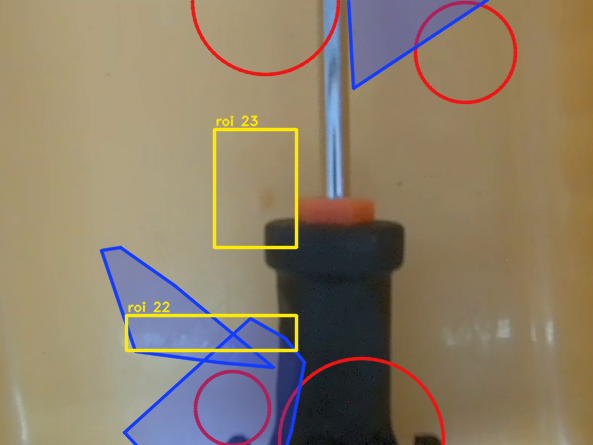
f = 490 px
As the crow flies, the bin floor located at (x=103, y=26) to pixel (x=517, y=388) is 5 in.
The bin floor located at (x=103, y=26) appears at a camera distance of 4 in.
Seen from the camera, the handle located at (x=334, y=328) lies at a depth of 3 in.
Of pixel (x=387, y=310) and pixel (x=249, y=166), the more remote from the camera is pixel (x=249, y=166).
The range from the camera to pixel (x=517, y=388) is 5 in.
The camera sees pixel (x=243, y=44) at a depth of 4 in.
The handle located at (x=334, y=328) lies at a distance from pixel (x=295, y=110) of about 2 in.
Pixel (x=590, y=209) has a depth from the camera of 4 in.
